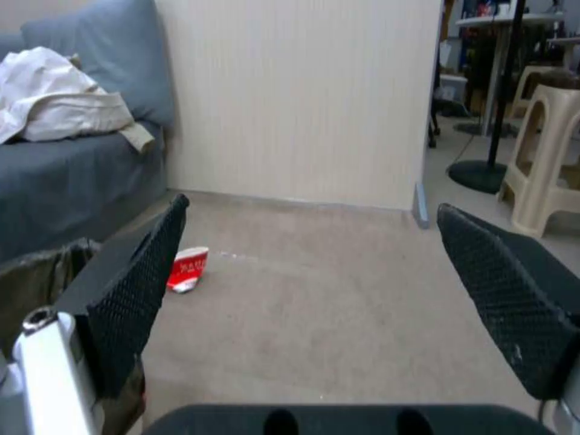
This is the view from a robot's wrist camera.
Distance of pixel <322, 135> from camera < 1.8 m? Yep.
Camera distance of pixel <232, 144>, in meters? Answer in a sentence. The depth of pixel <232, 144> is 1.391 m.
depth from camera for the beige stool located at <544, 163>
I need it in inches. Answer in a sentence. Along the camera's viewing axis, the beige stool located at <544, 163> is 43.9 in out.
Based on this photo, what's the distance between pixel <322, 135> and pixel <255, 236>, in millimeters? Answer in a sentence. Pixel <255, 236> lies at a distance from pixel <322, 135> of about 459 mm.
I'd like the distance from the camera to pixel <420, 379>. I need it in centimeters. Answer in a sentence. Along the camera's viewing axis, pixel <420, 379> is 64.7 cm out.
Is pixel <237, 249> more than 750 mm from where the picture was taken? Yep.
